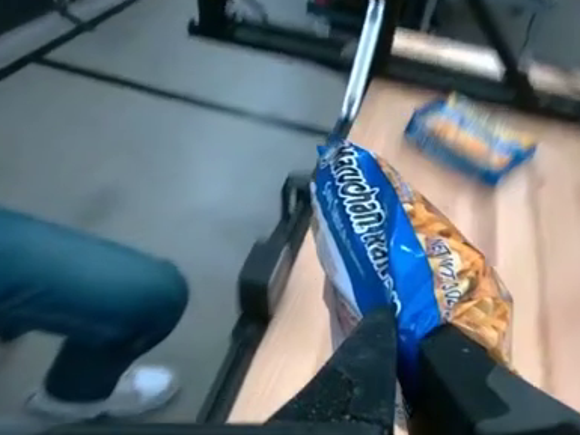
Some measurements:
(1) Determine the distance from the point at 262,51 to the blue packet at 389,252.
Solution: 691mm
(2) Compute the norm of the vector from the point at 196,203 to the point at 222,122.
Solution: 533mm
(3) how far away is the blue packet at 389,252 from the camera in this shot
Solution: 105mm
(4) The point at 327,374 — depth?
Solution: 70mm
